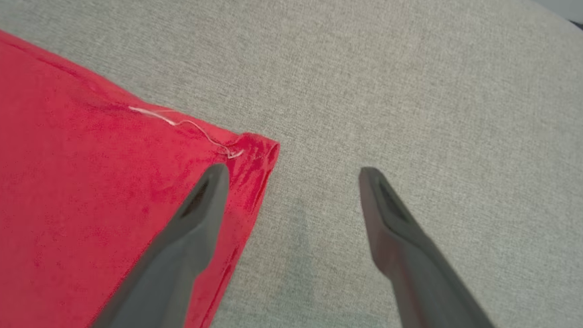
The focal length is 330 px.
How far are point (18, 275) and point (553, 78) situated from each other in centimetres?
38.4

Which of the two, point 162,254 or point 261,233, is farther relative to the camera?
point 261,233

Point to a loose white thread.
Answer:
[155,114]

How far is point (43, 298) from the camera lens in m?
0.163

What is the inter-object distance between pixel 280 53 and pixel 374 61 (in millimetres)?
65

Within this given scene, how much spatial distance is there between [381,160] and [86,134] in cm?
17.4

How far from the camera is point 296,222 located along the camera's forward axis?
19.4 centimetres

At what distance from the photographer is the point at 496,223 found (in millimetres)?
224

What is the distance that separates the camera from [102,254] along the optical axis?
0.552ft

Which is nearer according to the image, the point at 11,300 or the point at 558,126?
the point at 11,300

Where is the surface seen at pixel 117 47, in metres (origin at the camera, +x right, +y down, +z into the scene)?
(-0.104, -0.070, 0.188)

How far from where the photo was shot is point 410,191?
0.212m

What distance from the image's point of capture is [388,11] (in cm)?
23.6

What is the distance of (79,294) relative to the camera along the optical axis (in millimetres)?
165

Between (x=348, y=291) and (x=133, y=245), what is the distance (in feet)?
0.401

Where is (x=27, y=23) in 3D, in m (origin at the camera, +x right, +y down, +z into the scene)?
(-0.157, -0.083, 0.180)

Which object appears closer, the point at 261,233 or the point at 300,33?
the point at 261,233

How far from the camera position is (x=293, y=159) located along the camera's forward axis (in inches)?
7.84
